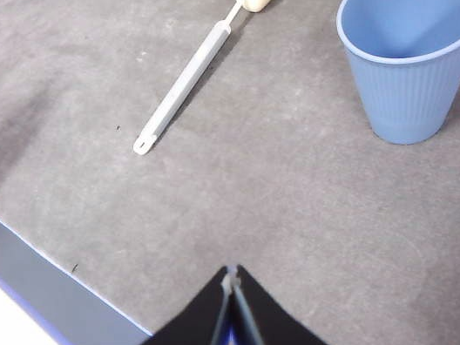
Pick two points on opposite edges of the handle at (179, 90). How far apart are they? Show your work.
Physical size ≈ 16.6 cm
Edge pixels: (136, 153), (227, 22)
Size in the image = √((227 − 136)² + (153 − 22)²) = 160 px
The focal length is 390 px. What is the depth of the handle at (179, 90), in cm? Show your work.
Distance from the camera = focal length × physical size / size in the image = 390 × 16.6 / 160 = 40.5 cm
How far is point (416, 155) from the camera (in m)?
0.30
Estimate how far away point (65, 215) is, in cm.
40.8
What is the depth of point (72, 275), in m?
0.37
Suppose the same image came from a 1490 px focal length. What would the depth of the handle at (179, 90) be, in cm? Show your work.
Distance from the camera = focal length × physical size / size in the image = 1490 × 16.6 / 160 = 154.6 cm
